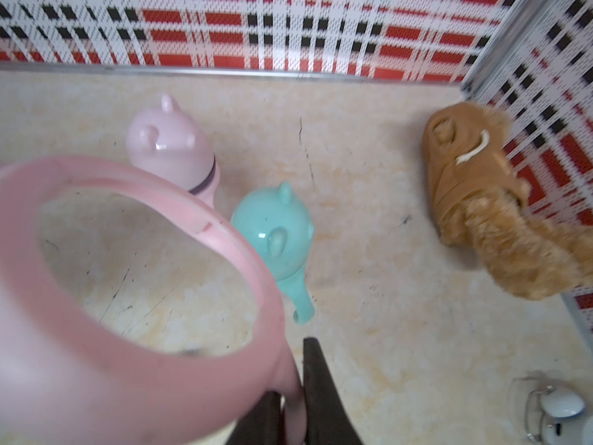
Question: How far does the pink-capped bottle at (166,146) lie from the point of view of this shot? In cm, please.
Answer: 19.6 centimeters

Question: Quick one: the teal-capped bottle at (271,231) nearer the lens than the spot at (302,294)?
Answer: yes

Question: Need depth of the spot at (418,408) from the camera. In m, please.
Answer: 0.294 meters

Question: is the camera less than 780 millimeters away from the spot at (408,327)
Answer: yes

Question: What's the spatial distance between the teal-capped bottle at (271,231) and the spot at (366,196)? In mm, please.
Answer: 278 millimeters

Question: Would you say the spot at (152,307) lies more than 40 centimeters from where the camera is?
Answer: no

